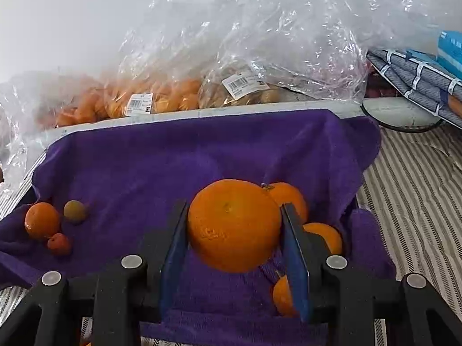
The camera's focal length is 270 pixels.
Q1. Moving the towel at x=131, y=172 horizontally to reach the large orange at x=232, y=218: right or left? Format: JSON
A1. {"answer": "right"}

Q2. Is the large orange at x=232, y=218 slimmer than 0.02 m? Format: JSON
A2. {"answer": false}

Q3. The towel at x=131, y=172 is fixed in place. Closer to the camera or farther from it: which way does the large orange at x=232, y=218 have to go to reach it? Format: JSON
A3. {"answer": "farther"}

